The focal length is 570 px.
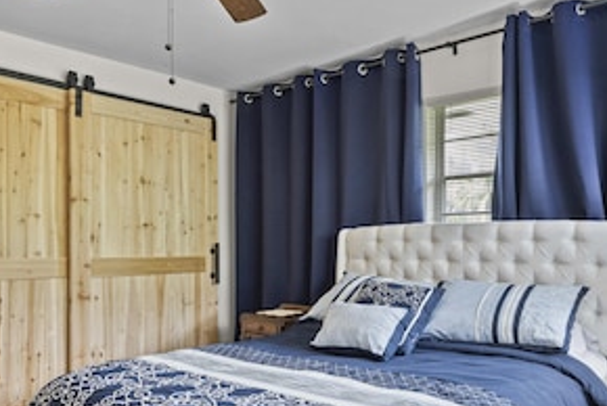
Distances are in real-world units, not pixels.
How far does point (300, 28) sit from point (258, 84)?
1.15m

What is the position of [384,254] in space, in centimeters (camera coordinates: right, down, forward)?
(48, 32, 337)

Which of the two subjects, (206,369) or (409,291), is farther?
(409,291)

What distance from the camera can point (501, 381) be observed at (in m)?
1.88

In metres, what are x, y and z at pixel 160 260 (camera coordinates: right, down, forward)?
(-1.02, 0.42, 4.02)

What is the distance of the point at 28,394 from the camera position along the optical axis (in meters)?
3.32

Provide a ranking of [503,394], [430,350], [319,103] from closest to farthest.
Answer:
[503,394] → [430,350] → [319,103]

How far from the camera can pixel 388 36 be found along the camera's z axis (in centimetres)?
345

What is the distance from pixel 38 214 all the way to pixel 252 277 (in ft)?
5.30

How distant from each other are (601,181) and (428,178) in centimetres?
103

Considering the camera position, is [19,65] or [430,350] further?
[19,65]

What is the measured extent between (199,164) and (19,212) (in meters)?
1.36

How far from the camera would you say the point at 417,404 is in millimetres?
1620

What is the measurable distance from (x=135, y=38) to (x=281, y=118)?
1201mm

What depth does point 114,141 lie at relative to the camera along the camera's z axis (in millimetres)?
3806

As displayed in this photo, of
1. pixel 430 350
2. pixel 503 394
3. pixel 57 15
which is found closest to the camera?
pixel 503 394

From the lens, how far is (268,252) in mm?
4240

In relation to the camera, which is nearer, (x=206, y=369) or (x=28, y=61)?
(x=206, y=369)

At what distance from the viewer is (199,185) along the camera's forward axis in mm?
4332

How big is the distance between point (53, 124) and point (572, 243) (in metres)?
3.02

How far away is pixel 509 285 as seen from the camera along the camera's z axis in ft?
8.62

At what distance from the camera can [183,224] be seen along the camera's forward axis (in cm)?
421

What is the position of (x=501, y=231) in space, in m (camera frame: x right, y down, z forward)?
(1.01, 0.16, 2.92)
